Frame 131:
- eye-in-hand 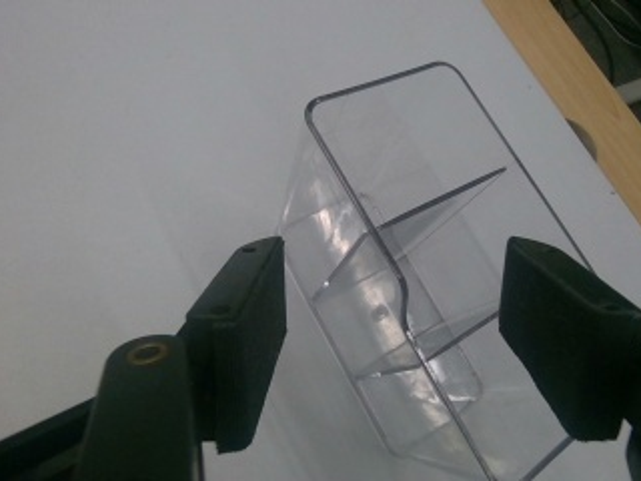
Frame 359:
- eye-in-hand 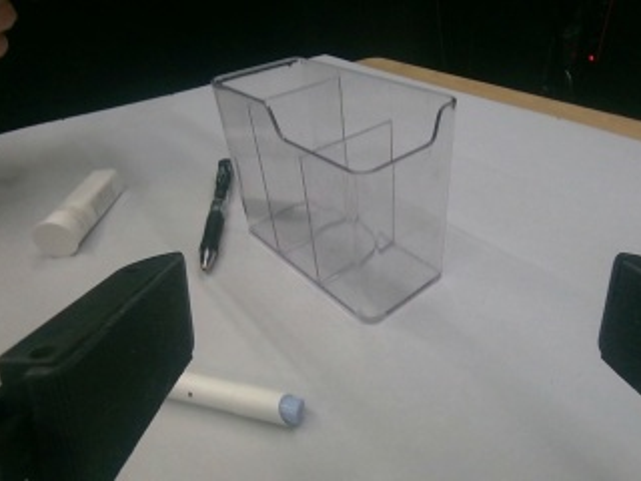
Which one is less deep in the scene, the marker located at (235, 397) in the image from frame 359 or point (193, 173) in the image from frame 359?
marker located at (235, 397) in the image from frame 359
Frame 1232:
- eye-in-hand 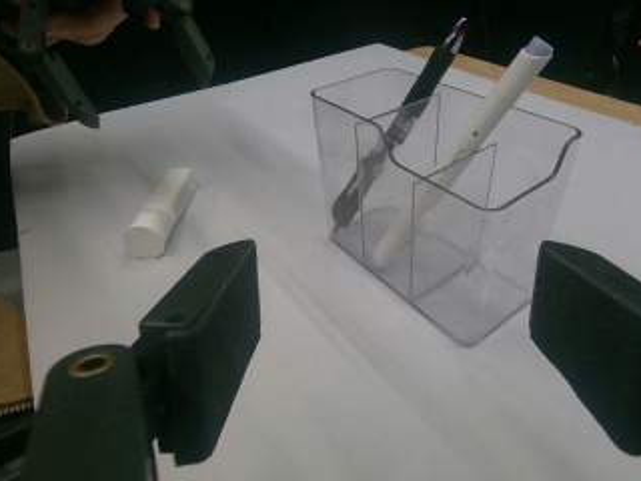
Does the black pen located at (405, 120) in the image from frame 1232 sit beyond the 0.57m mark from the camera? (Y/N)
N
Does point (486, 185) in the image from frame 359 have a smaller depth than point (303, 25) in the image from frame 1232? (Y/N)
Y
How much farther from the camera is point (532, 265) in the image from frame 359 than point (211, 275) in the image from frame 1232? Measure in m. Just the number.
0.162
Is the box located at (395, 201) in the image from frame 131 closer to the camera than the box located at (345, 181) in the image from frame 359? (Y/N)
N
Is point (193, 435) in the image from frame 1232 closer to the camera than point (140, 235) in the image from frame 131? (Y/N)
Y
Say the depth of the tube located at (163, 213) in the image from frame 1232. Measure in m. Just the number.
0.310
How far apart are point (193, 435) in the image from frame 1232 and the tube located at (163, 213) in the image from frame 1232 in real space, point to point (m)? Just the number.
0.260
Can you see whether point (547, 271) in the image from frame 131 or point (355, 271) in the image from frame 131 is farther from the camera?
point (355, 271) in the image from frame 131
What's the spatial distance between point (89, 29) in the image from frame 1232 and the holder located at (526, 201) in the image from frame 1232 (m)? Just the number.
0.292
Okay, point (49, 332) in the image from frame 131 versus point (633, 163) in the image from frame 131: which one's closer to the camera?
point (49, 332) in the image from frame 131
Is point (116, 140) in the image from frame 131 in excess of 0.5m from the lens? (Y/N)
N
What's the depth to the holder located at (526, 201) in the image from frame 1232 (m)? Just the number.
0.173
